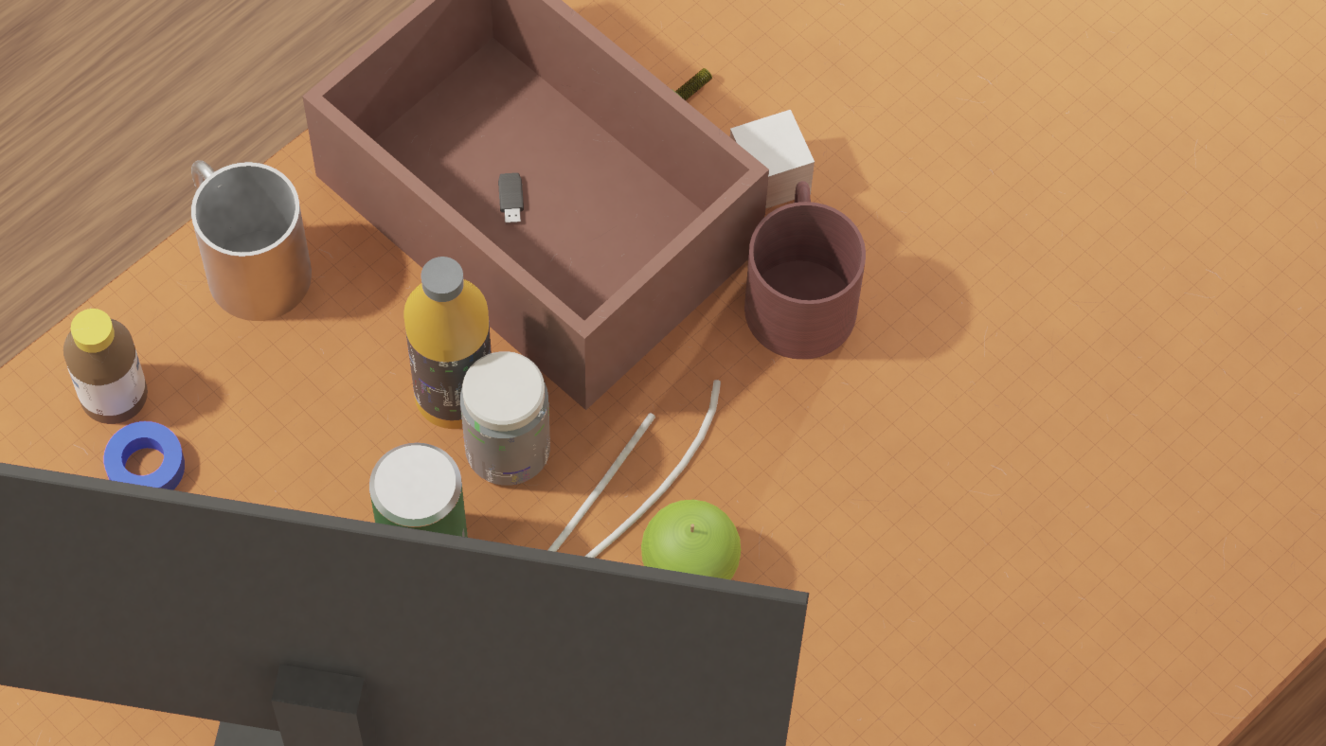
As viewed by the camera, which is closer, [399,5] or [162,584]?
[162,584]

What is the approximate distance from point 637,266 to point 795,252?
0.407ft

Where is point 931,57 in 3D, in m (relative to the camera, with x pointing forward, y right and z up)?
(2.464, 0.220, 0.258)

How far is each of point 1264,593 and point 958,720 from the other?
256 mm

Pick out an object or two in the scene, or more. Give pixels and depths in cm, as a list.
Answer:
- bottle [104, 367]: 223.1 cm

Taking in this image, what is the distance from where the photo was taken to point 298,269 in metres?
2.31

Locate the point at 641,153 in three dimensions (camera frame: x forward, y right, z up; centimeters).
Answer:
(240.3, -1.7, 17.5)

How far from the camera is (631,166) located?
2410 mm

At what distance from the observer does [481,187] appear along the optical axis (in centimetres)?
239.9

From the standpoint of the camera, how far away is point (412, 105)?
95.67 inches

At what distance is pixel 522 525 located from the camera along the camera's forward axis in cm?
227.1

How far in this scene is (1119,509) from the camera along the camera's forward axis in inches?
89.95

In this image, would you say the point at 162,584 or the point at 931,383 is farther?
the point at 931,383

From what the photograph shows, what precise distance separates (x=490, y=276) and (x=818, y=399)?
0.27 m

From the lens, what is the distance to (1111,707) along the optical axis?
2.21 meters

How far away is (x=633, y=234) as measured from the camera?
93.78 inches

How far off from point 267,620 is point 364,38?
164.1 centimetres
